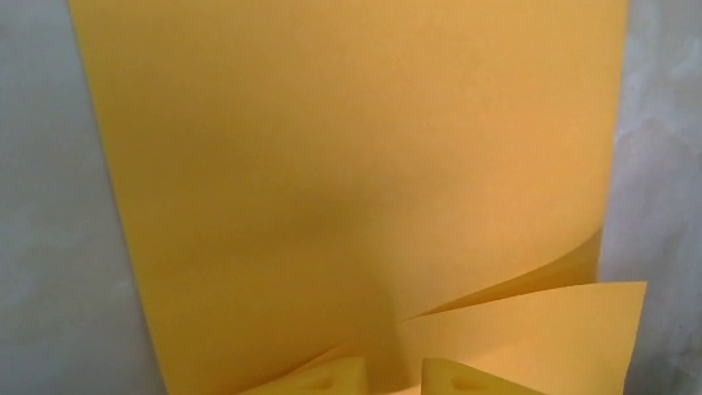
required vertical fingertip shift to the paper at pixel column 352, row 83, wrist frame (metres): up 0.053
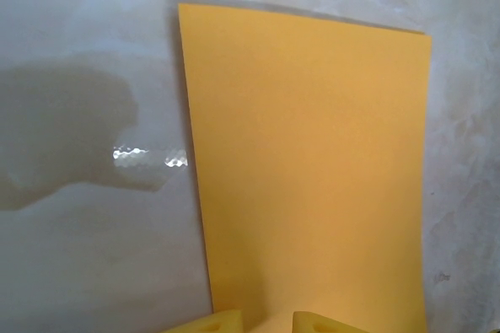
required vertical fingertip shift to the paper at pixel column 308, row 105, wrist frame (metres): up 0.056
